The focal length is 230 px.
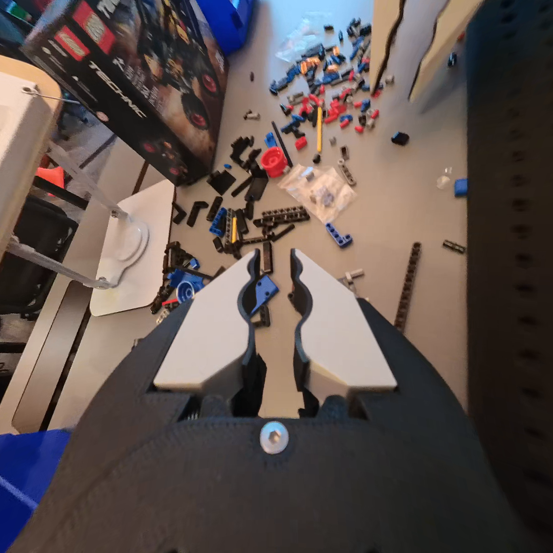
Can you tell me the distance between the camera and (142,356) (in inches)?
2.80

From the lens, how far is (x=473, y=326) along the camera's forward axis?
165 mm

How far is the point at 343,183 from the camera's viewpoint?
0.826ft

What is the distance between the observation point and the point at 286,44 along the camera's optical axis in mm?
370

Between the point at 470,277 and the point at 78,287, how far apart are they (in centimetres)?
57.3

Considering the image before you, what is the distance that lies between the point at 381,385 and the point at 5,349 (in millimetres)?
2147

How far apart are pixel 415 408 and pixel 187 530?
0.054 metres

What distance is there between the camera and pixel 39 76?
286 mm

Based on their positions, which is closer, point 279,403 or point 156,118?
point 279,403

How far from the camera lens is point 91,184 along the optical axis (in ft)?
1.164

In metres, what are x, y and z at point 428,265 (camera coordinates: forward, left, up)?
(0.198, -0.130, 0.010)

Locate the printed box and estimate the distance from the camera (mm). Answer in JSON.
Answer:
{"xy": [143, 75], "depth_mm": 263}

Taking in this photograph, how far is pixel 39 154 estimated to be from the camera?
0.260m

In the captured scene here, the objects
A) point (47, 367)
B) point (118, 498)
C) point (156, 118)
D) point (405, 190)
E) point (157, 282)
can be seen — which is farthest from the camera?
point (47, 367)

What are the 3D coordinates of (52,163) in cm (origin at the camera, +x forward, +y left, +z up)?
(294.4, 283.8, 143.1)

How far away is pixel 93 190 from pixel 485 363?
512mm

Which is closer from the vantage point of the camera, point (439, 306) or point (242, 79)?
point (439, 306)

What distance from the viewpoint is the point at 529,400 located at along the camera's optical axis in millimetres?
137
